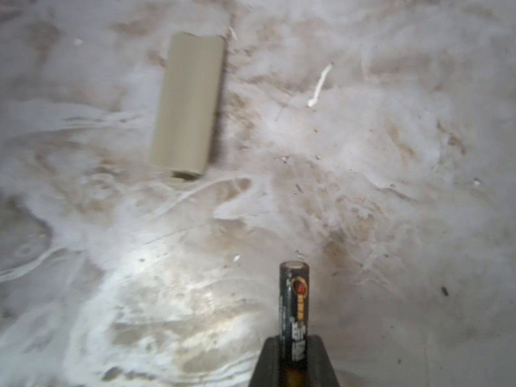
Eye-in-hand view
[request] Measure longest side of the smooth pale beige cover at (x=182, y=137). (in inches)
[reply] I'd guess 2.2 in.
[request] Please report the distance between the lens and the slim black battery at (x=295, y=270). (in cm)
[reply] The slim black battery at (x=295, y=270) sits about 8.7 cm away.
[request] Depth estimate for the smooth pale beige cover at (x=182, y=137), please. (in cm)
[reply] 11.0 cm from the camera.
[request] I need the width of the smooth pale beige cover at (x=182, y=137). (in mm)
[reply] That'd be about 25 mm.
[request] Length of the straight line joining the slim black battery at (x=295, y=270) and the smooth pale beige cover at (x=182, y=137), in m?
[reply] Roughly 0.067 m.
